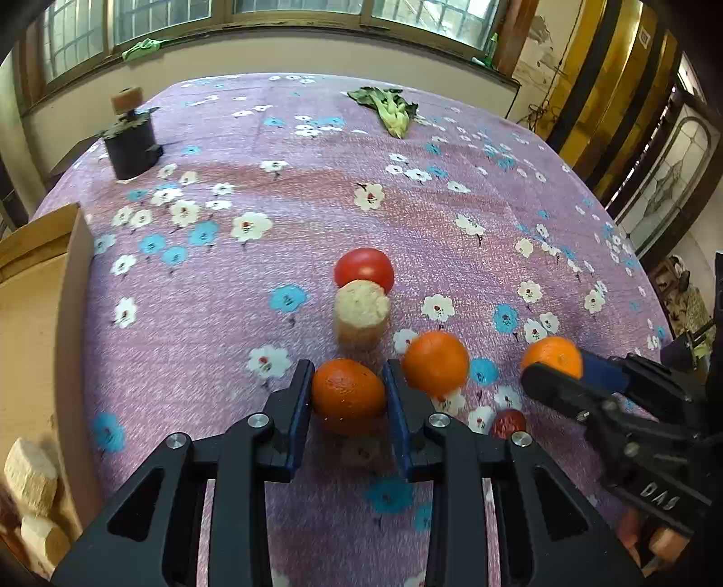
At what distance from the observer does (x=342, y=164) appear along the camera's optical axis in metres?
0.241

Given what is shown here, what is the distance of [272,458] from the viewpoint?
67mm

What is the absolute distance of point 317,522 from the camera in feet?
0.304

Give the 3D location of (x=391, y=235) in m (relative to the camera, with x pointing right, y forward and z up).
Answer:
(0.030, 0.191, 0.042)

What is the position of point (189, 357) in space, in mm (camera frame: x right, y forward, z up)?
(-82, 126, -32)

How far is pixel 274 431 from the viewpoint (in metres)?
0.076

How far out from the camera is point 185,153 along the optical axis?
227 millimetres

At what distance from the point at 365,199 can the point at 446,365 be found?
140 millimetres

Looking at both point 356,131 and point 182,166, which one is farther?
point 356,131

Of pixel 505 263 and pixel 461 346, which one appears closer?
pixel 461 346

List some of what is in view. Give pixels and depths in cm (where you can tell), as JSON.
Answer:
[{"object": "leafy green vegetable", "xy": [388, 108], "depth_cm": 31.1}, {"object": "small dark red fruit", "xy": [509, 423], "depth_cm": 11.5}, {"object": "dark pot", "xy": [131, 144], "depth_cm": 17.6}, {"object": "cardboard box", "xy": [68, 289]}, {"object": "red tomato", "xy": [363, 268], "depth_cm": 14.4}, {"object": "purple flowered cloth", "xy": [406, 216], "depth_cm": 20.3}]

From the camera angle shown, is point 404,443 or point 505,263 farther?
point 505,263

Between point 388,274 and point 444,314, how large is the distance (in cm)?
4.6

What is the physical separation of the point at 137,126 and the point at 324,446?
30.2 centimetres

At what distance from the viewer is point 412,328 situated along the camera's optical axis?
15.6cm

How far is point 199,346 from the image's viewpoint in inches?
5.13

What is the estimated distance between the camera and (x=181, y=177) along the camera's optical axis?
0.200m

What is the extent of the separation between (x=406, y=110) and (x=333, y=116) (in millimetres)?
109
